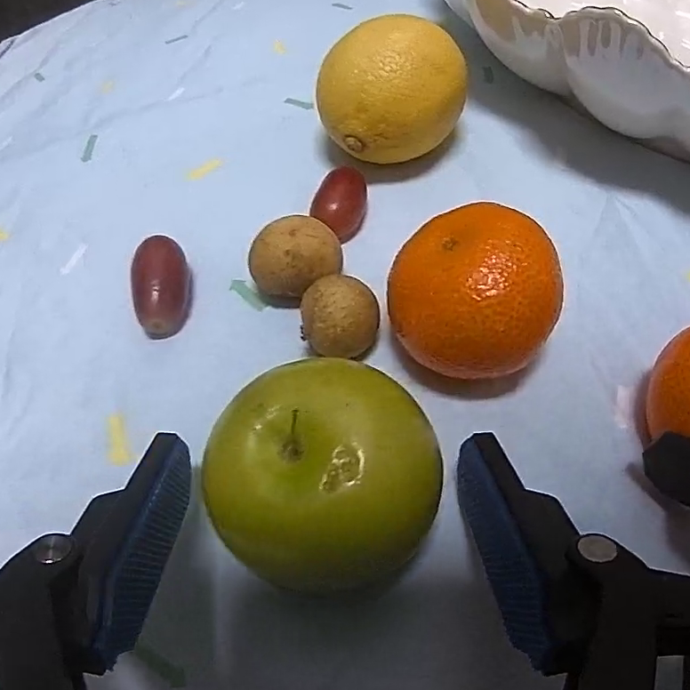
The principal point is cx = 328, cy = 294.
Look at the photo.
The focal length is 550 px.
Prompt: Express the location of the green apple relative to the camera as a 3D vector in mm, with the axes being x right, y down, z forward.
Response: -1, 29, 90

Prompt: Express the location of the lemon relative to the camera as a 3D vector in mm, with the axes being x right, y down, z forward.
Response: 22, -72, 170

